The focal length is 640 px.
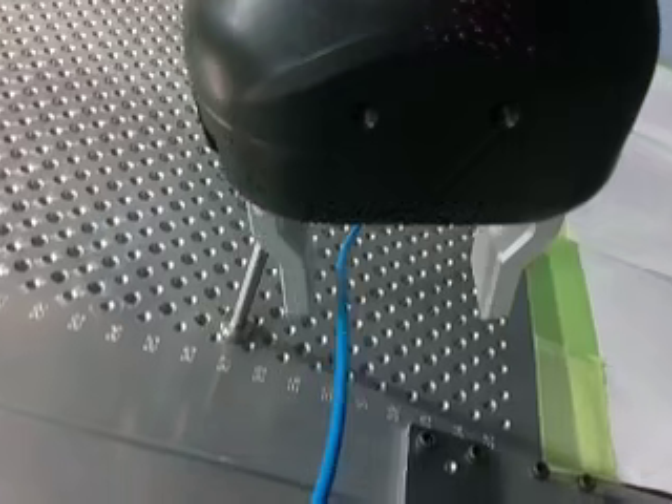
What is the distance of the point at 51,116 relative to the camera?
0.436m

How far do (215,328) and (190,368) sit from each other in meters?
0.030

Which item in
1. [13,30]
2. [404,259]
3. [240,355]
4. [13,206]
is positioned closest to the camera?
[240,355]

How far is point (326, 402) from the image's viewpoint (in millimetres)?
353

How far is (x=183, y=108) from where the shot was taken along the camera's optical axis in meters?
0.481

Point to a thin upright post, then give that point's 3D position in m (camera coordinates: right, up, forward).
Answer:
(244,301), at (-0.049, -0.027, 0.343)

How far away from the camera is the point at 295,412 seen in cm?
34.3

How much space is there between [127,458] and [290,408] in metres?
0.086

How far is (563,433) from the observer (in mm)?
388

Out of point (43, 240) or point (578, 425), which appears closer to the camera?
point (43, 240)

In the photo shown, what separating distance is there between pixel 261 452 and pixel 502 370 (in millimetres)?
173

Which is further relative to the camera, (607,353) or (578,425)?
(607,353)

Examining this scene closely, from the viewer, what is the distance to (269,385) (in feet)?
1.146

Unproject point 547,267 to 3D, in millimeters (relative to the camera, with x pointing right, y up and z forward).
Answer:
(163, -12, 489)

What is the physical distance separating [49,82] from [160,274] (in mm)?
181

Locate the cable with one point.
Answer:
[341,347]

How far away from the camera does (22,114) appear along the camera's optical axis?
42.8 centimetres

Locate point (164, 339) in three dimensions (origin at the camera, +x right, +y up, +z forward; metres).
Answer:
(-0.093, -0.048, 0.349)

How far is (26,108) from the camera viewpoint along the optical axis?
43.3 centimetres
